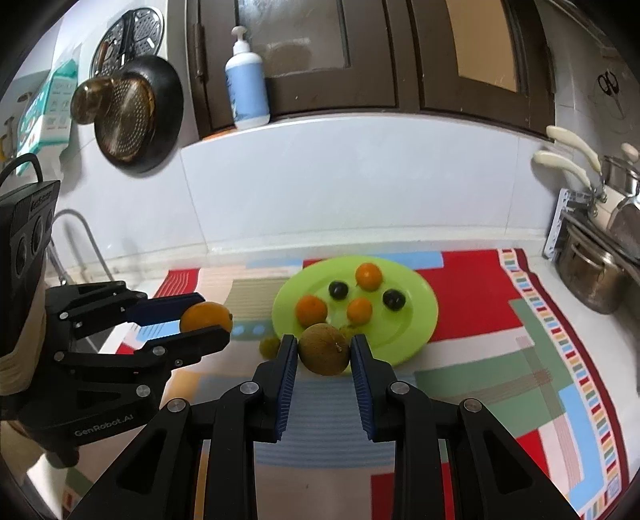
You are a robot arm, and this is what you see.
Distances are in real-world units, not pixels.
Between the point at (505, 356) and the point at (534, 298), what's the distance?

15.5 cm

Please estimate how far the point at (391, 458) lies from the point at (225, 379).

20.2 cm

The point at (505, 356) and the point at (525, 293): which is further from the camera?

the point at (525, 293)

